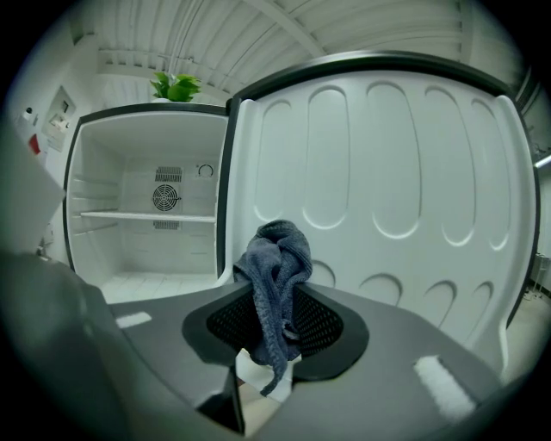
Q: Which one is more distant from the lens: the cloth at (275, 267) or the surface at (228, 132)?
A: surface at (228, 132)
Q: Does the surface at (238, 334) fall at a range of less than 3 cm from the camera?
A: No
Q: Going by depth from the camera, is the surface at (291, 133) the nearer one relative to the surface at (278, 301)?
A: No
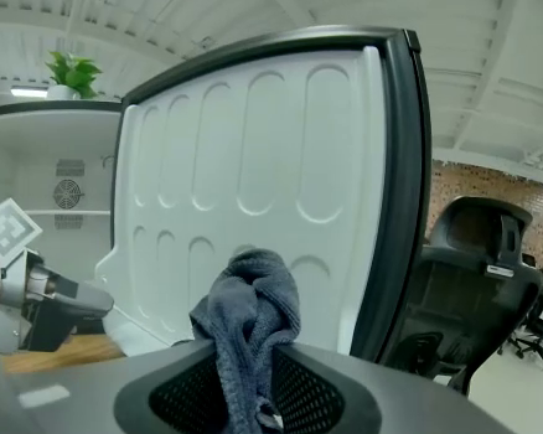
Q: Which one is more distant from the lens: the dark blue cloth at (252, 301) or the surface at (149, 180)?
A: surface at (149, 180)
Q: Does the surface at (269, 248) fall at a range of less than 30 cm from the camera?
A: Yes
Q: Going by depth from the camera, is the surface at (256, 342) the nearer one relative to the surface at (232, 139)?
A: Yes
